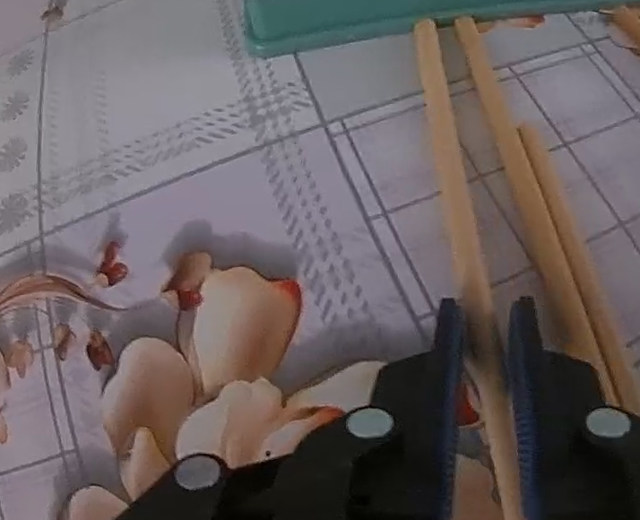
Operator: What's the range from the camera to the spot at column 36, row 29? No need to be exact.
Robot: 20 cm.
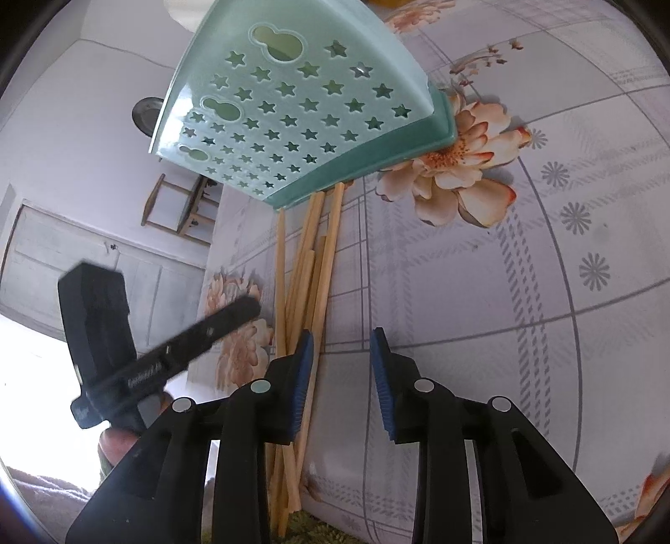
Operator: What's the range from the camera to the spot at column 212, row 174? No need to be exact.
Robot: 19 cm.
